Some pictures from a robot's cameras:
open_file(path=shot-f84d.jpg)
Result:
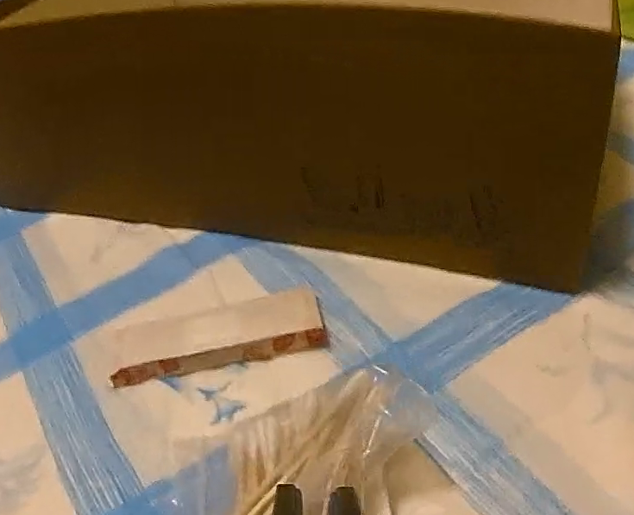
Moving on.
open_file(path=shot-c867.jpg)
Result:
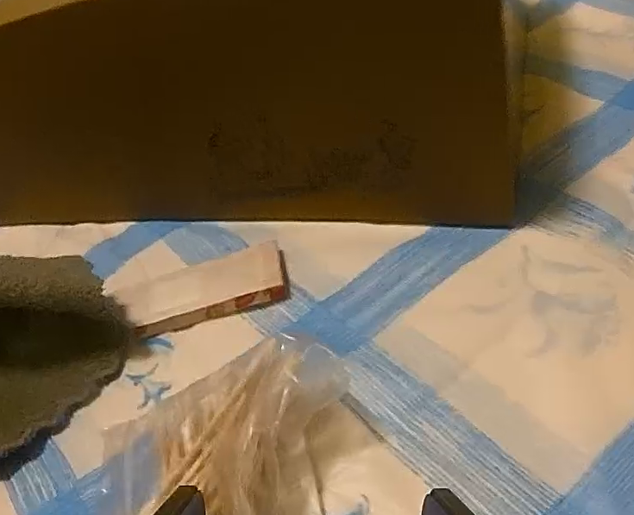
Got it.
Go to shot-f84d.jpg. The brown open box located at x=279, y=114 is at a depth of 26.0 cm.
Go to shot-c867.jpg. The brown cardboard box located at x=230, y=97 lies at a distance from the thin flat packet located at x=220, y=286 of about 7.5 cm.
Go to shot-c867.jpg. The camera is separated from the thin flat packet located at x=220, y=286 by 25.3 cm.
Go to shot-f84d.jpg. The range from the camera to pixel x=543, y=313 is 25.5 cm.
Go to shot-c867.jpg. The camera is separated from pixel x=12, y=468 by 21.4 cm.
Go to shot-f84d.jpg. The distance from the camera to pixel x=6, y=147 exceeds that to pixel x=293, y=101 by 8.1 cm.
